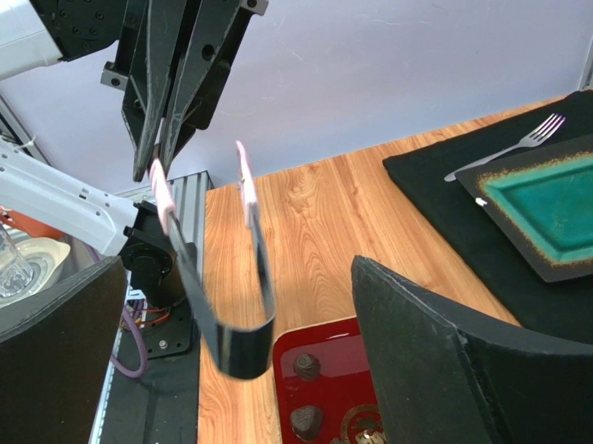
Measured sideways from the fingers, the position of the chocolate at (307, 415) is 7.0 cm right.
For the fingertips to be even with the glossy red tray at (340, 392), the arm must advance 4.4 cm.
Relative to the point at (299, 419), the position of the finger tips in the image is higher.
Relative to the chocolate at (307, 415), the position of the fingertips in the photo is higher.
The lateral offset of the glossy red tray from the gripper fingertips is 10.8 cm right.
